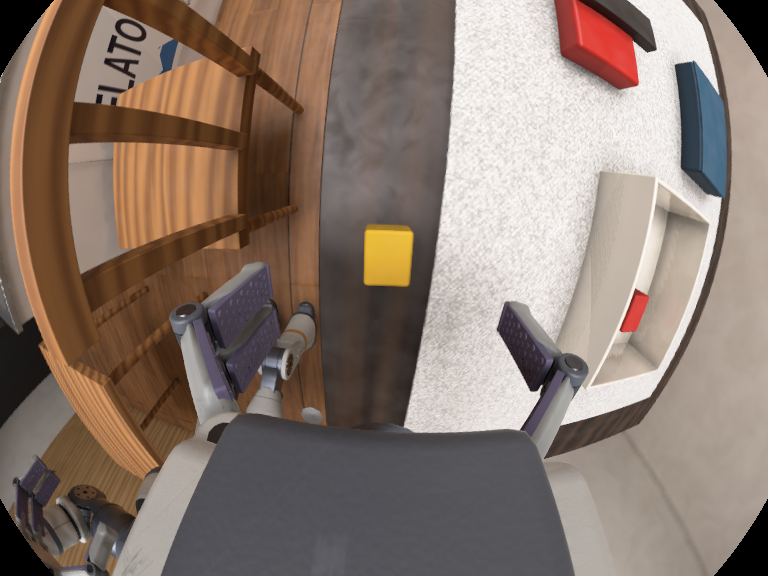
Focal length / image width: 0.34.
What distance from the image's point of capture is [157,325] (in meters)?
1.107

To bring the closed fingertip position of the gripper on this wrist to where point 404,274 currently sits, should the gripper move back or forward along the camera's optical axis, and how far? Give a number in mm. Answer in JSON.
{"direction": "forward", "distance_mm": 68}

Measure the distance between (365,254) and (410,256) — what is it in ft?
0.110

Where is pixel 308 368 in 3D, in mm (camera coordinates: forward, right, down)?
(1204, -366, 390)

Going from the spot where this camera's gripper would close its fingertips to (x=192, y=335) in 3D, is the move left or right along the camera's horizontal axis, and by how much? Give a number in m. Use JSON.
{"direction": "left", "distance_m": 0.062}

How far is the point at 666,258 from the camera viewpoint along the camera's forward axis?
20.4cm

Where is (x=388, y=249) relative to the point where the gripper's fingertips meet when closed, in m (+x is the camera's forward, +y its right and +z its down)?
(0.060, 0.001, -0.039)

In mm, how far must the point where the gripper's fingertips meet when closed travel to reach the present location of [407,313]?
117

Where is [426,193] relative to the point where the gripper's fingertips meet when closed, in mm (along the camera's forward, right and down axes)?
(72, 33, -88)

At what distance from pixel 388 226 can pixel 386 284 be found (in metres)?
0.046

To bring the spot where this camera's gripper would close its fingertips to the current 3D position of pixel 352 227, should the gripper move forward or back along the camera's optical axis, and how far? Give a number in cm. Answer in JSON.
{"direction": "forward", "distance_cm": 8.2}

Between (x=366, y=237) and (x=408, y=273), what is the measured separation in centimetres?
4.2

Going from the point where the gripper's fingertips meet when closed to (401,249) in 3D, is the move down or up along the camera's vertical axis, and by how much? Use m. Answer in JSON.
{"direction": "up", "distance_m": 0.039}

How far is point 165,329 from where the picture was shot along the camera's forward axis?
738 millimetres

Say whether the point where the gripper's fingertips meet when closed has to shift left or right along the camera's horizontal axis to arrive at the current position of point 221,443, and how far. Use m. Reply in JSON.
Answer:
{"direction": "left", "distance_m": 0.017}

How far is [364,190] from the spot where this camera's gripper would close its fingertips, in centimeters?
11.5

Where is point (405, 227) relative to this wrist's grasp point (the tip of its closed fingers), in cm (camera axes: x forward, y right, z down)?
(7.1, 1.5, -5.8)

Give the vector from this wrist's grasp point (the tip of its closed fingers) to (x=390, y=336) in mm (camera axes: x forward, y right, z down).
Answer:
(124, 4, 37)

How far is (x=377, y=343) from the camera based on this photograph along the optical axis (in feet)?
0.851

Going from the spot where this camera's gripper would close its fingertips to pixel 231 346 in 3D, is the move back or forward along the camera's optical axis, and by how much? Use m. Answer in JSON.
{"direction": "back", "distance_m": 0.031}
